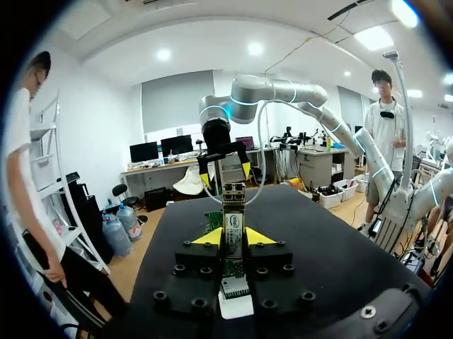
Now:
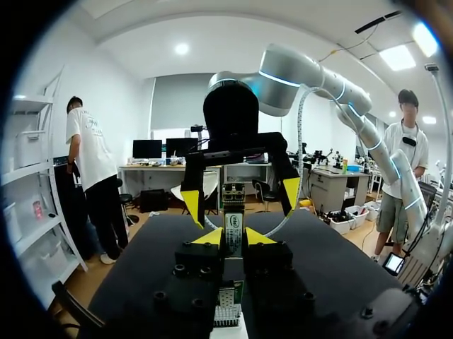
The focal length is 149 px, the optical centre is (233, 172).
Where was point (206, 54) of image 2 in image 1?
[187, 56]
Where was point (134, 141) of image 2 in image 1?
[131, 147]
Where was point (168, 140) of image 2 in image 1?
[162, 141]
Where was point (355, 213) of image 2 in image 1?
[344, 186]
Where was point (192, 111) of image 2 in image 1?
[181, 110]
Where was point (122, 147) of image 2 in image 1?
[120, 154]
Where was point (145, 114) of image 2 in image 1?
[136, 119]
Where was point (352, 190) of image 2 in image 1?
[339, 165]
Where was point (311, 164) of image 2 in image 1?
[296, 145]
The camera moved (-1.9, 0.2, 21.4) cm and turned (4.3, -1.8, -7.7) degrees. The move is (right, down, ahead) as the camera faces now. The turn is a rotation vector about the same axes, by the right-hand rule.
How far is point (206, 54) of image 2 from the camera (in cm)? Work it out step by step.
In image 1: (187, 56)
Lens distortion: too large to triangulate
Depth by eye ~ 187.3 cm
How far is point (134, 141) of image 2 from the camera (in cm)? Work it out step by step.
In image 1: (131, 147)
Lens distortion: too large to triangulate
Depth by eye ~ 237.3 cm
